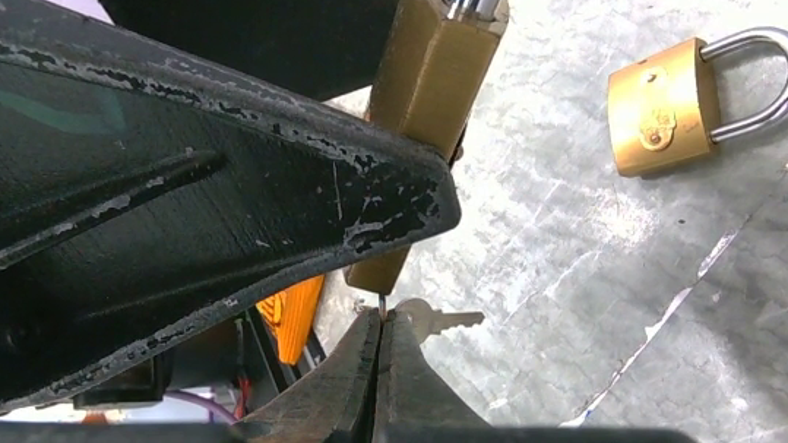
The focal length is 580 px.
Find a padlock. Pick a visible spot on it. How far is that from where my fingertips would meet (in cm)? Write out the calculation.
Where the fingertips would meet: pixel (385, 321), depth ~ 14.9 cm
Padlock: pixel (665, 125), depth ~ 17.8 cm
Ahead = object depth - fingertip depth = 17.8 - 14.9 = 2.9 cm
Right of the fingertips ~ 8.6 cm
Down from the fingertips ~ -5.7 cm
Distance = sqrt(ahead**2 + right**2 + down**2) = sqrt(2.9**2 + 8.6**2 + (-5.7)**2) = 10.7 cm
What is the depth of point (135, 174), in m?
0.08
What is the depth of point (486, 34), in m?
0.08
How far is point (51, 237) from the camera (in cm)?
7.9
